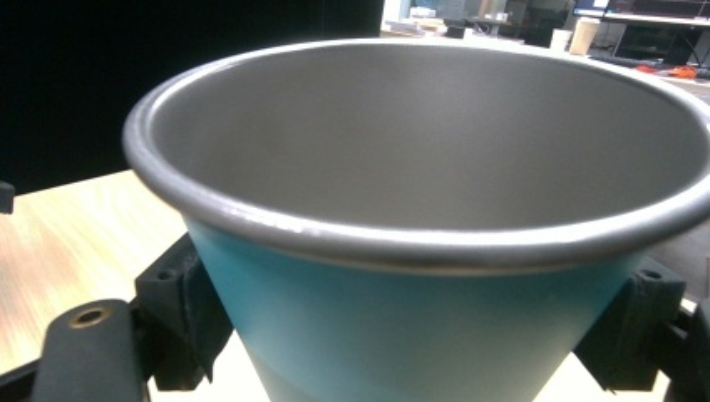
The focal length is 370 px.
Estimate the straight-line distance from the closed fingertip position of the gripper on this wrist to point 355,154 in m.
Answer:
0.025

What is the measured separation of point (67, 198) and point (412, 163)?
18.44 inches

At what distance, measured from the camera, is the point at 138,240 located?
0.371m

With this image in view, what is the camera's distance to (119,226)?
1.273ft

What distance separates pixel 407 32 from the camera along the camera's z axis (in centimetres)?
173.0

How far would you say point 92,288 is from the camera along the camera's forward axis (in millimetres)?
311

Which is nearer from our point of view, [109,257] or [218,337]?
[218,337]

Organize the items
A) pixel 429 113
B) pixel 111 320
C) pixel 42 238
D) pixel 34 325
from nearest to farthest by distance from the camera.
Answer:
pixel 111 320 < pixel 429 113 < pixel 34 325 < pixel 42 238

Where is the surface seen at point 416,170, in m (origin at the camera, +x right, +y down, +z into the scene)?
(0.021, -0.010, 0.123)

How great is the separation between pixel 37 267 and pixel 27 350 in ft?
0.328

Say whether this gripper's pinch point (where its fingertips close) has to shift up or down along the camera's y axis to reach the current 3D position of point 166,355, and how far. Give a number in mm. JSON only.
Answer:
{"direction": "down", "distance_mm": 24}

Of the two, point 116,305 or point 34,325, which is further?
point 34,325

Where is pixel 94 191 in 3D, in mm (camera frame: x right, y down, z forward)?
(-320, -11, 445)

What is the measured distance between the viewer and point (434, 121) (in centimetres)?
11.4

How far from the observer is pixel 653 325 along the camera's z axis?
0.068 metres

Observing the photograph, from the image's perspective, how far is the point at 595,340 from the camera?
2.94 inches

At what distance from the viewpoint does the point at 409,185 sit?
4.93 inches

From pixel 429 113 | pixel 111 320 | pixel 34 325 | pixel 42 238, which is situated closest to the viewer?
pixel 111 320

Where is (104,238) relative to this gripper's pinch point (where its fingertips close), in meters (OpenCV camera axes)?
(-0.263, 0.032, 0.256)

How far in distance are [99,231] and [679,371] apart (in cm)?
45.1

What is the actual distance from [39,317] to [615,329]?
368 millimetres

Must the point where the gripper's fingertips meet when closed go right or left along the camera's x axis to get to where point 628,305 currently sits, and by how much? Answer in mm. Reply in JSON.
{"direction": "right", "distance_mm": 42}

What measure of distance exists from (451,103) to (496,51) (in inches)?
0.75

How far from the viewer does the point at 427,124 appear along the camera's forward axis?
115 millimetres

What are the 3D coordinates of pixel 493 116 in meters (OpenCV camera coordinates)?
(0.038, -0.023, 0.101)
